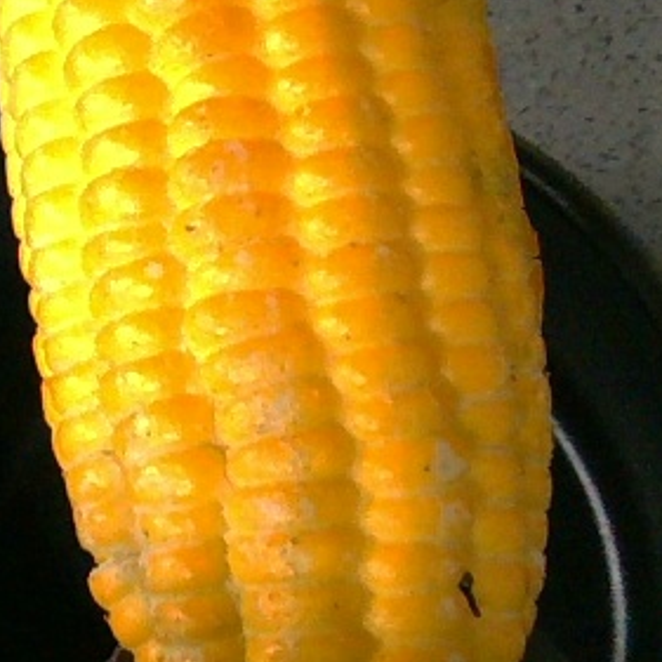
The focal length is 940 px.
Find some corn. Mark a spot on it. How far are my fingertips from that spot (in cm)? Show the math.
Where the fingertips would meet: at (316, 568), depth ≈ 10.0 cm
Corn: at (281, 269), depth ≈ 7.0 cm
Forward = object depth - fingertip depth = 7.0 - 10.0 = -3.0 cm
Right of the fingertips ≈ -0.5 cm
Down from the fingertips ≈ -2.9 cm
Distance = √(forward² + right² + down²) = √((-3.0)² + (-0.5)² + (-2.9)²) = 4.2 cm
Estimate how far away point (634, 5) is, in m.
0.234
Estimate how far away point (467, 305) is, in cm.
7.2
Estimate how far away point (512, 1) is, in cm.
24.5
